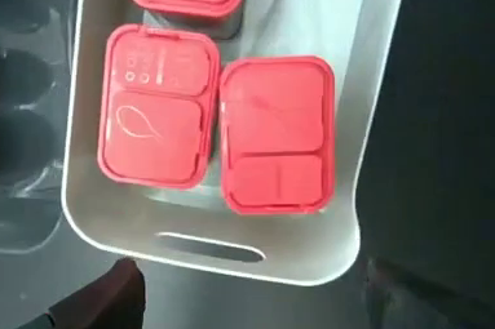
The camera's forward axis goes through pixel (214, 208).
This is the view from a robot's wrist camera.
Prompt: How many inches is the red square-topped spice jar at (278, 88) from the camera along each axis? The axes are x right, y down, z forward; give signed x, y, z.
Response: [1.1, -2.0, 6.9]

